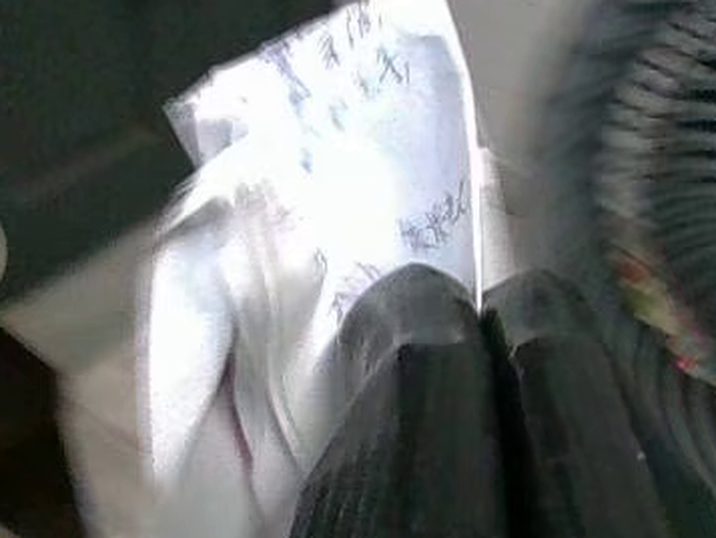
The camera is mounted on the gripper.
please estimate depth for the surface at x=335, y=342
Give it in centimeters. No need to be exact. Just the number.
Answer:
11
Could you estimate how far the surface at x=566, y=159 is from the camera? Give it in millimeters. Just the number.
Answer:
301
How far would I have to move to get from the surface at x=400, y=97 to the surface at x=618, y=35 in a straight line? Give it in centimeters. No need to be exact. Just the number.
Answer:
18
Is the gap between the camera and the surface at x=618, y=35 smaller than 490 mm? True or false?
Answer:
True.
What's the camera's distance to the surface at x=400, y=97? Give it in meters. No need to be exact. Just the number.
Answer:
0.12
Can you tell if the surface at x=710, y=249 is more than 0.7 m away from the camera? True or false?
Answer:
False.
